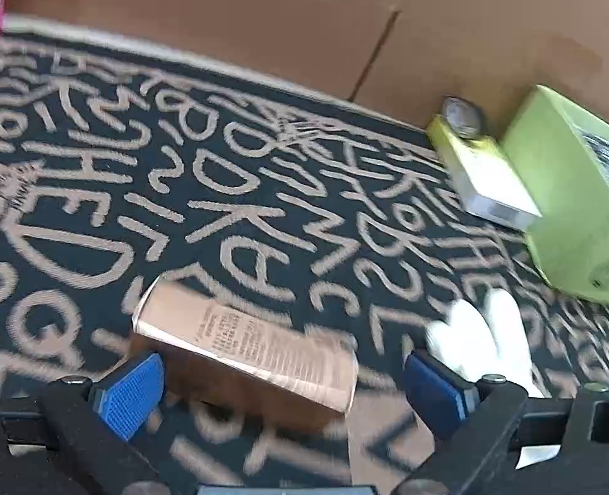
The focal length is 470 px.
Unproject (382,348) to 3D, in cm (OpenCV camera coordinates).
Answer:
(3.8, 4.8, 22.1)

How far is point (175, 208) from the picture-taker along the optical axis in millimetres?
227

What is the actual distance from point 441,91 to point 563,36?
0.421 ft

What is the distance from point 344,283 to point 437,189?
141mm

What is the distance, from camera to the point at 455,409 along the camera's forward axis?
104mm

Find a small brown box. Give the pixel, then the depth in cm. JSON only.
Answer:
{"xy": [246, 362], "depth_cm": 14.7}

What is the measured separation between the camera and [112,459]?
6.6 centimetres

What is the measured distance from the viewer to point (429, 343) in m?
0.232

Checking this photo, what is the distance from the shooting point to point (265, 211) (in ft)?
0.824

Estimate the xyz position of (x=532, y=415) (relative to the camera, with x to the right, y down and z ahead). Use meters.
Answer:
(0.051, 0.037, 0.091)

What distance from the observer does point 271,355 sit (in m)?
0.153

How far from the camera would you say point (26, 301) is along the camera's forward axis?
16.4 cm

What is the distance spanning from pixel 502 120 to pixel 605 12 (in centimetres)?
15.0

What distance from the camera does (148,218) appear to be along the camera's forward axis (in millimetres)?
217

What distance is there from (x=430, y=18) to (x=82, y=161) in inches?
10.90

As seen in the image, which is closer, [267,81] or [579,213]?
[579,213]

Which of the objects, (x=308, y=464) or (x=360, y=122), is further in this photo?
(x=360, y=122)

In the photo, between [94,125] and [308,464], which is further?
[94,125]
